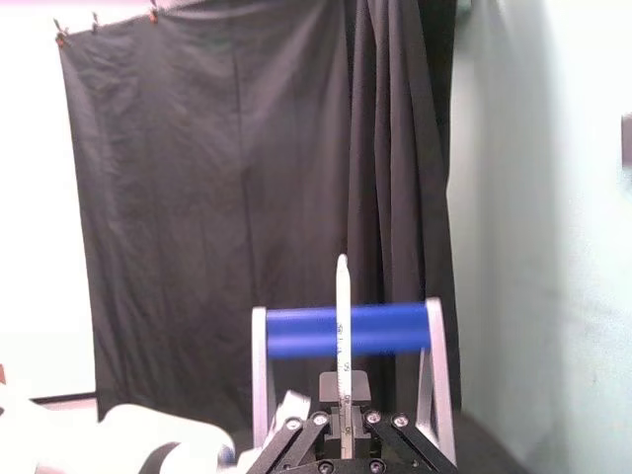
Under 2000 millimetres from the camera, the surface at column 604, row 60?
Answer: yes
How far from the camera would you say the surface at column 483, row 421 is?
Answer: about 1291 millimetres
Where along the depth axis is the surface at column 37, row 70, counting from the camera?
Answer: about 1482 millimetres
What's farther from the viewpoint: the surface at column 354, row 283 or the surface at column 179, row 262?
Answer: the surface at column 179, row 262
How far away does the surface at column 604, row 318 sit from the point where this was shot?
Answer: about 778 millimetres
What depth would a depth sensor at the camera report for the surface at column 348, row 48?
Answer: about 1196 millimetres
